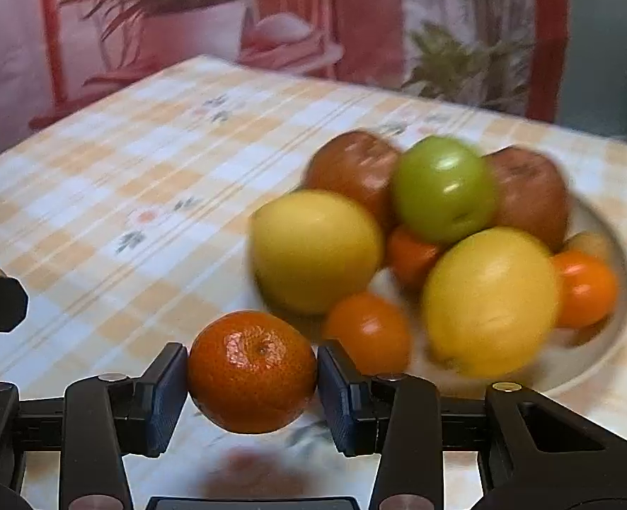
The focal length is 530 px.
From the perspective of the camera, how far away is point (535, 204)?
0.236m

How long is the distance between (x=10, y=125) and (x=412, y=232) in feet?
2.006

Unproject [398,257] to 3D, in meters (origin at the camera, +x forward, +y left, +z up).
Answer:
(0.252, -0.041, -0.001)

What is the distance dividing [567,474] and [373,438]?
44 millimetres

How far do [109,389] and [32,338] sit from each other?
7.66 inches

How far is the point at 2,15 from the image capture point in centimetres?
53.5

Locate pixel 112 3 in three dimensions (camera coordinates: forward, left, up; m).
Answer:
(0.592, 0.255, 0.325)

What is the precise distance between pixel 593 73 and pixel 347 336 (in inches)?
57.41

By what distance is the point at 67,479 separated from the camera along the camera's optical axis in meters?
0.062

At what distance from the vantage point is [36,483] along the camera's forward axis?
0.183 m

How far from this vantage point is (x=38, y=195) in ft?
1.246

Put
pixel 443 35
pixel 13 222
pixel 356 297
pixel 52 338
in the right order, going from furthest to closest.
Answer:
pixel 443 35
pixel 13 222
pixel 52 338
pixel 356 297

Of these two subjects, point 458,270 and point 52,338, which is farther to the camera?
point 52,338

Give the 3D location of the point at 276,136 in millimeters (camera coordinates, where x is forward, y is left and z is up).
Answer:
(430, 30, 98)

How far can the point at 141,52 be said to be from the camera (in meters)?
0.645

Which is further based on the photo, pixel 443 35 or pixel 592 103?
pixel 592 103

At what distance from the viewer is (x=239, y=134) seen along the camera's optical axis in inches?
17.27

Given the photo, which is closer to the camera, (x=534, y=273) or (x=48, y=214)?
(x=534, y=273)

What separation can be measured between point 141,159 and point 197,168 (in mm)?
59

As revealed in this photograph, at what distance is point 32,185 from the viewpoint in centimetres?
39.5

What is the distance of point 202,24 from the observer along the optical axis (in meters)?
0.654

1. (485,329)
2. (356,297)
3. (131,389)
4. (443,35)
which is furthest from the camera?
(443,35)

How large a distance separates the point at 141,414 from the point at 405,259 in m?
0.173
